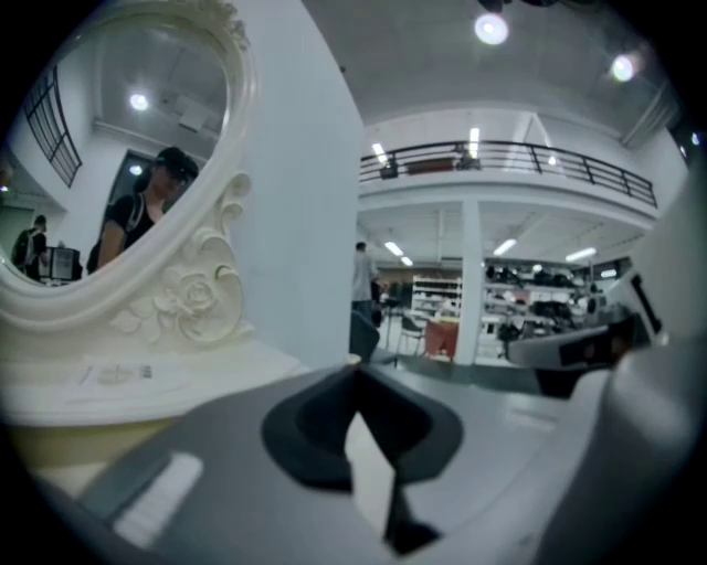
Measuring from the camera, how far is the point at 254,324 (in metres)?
0.344

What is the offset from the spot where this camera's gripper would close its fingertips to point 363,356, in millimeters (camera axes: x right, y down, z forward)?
(58, 472, 1005)

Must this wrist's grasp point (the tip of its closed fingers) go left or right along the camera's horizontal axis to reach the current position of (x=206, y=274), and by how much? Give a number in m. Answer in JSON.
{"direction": "left", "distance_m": 0.245}

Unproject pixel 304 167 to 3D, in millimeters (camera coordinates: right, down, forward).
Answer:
(-156, -361, 448)

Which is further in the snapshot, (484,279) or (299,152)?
(484,279)

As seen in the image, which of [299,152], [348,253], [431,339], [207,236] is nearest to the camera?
[207,236]

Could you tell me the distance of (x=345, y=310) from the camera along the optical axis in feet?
2.417

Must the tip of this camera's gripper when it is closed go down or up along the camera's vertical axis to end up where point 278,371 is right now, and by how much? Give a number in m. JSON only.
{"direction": "down", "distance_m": 0.079}

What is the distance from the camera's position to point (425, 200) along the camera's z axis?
2.228m

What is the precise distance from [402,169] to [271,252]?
3169mm

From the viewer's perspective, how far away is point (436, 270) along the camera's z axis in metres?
4.751

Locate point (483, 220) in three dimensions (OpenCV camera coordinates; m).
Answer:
(2.228, -1.085, 2.372)

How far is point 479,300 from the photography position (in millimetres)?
1816

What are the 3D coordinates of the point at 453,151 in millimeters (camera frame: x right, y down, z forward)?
(1678, -2228, 2152)

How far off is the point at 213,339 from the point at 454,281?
525.7 centimetres

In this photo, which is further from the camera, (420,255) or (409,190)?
(420,255)

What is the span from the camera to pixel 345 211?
2.274ft

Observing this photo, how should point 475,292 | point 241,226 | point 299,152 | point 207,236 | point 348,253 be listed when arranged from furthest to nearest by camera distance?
point 475,292, point 348,253, point 299,152, point 241,226, point 207,236

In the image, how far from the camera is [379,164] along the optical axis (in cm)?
285.9

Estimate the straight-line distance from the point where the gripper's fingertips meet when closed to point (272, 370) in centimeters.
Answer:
18.7

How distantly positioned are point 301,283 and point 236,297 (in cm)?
22.6

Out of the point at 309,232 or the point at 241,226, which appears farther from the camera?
the point at 309,232

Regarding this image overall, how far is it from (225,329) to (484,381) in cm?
226.6

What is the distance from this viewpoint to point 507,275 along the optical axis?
1805mm

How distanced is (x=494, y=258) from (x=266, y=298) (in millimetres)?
2685

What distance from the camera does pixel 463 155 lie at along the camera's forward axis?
82.14 inches

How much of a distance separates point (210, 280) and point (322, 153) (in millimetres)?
560
